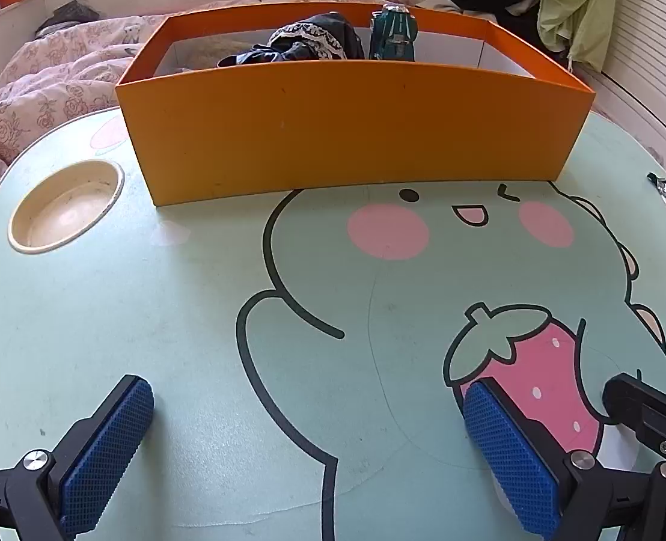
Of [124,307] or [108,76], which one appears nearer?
[124,307]

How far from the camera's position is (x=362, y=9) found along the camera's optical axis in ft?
0.70

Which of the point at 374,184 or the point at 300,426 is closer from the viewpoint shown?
the point at 300,426

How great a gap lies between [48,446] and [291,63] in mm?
168

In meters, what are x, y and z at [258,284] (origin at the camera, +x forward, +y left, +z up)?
(0.142, 0.029, -0.005)

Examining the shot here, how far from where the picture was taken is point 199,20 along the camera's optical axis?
0.20 metres

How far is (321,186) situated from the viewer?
17.9 cm

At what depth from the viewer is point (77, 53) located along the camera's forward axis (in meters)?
0.56

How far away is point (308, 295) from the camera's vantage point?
14.1 centimetres

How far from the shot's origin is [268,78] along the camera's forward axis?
0.417 feet

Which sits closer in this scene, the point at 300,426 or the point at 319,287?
the point at 300,426

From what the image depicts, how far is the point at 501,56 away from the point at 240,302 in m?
0.25

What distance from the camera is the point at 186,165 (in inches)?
6.02

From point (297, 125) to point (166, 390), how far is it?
0.380 feet

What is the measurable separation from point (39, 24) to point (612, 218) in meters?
1.63

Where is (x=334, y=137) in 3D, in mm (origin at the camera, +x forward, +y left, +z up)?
(156, -1, 58)

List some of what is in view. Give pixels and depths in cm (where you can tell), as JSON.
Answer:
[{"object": "mint-green cartoon table", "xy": [189, 329], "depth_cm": 12.8}, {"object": "dark lace-trimmed cloth", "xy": [309, 41]}, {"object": "orange box", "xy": [351, 137], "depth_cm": 15.8}, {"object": "teal toy car", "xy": [394, 32], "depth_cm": 19.4}]

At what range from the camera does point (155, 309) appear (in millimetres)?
132
